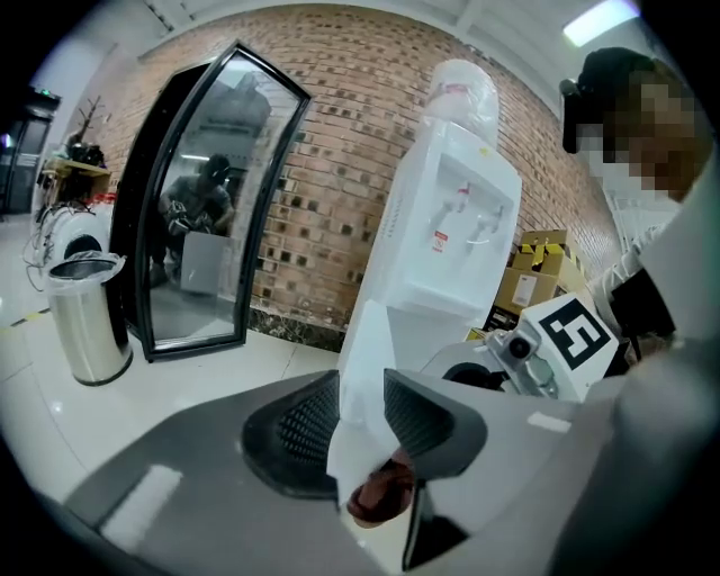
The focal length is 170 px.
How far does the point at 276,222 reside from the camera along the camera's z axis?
2.171 feet

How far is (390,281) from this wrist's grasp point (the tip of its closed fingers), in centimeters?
23.5

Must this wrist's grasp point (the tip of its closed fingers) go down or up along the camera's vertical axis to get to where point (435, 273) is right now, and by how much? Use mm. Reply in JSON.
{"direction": "up", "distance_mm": 80}

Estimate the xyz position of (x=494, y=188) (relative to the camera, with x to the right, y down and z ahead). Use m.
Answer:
(0.322, -0.233, 0.306)

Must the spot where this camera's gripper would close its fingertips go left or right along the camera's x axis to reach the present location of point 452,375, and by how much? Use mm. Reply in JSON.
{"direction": "right", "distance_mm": 70}

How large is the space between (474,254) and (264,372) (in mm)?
747

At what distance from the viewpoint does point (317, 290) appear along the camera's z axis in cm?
73.5

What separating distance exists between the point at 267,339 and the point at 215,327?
0.234 meters

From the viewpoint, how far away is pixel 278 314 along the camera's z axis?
0.728 metres

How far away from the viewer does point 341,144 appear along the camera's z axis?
61.4 centimetres

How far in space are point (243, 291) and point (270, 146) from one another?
52.2 cm

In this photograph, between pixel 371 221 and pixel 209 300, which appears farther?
pixel 371 221

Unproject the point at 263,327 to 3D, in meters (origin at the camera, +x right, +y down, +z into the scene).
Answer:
(-0.452, 0.200, 0.730)

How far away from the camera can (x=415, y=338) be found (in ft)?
1.320

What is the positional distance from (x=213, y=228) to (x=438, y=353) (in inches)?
25.56

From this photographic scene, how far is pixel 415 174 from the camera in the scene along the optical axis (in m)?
0.323

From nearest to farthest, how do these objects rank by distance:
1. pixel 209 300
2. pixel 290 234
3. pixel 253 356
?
pixel 209 300
pixel 253 356
pixel 290 234

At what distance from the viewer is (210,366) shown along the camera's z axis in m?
0.435

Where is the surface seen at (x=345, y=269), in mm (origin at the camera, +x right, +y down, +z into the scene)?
(-57, -71, 727)

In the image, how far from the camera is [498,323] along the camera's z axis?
77.0 cm

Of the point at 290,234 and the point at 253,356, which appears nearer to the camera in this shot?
the point at 253,356

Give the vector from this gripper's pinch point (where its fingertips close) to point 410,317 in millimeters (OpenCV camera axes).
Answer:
(111, 22, 275)

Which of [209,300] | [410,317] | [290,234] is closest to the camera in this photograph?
[410,317]

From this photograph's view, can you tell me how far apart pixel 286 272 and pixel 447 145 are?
2.327ft

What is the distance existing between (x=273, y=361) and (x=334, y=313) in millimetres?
329

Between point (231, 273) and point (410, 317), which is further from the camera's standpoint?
point (231, 273)

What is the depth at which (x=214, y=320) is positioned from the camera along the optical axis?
0.529m
